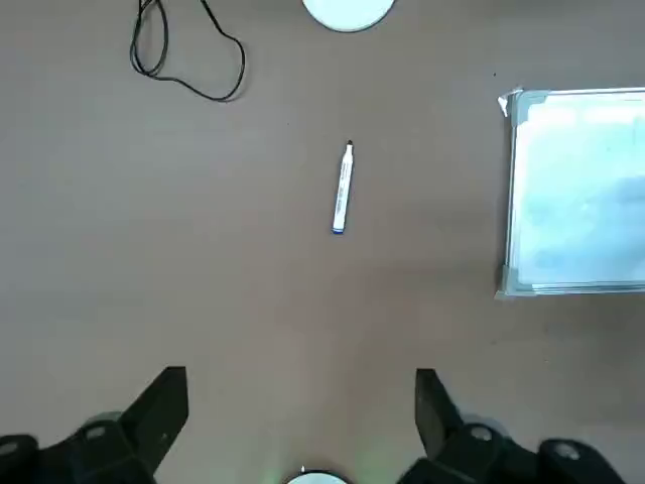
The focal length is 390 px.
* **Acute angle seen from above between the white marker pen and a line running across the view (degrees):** 83
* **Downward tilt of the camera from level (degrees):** 80
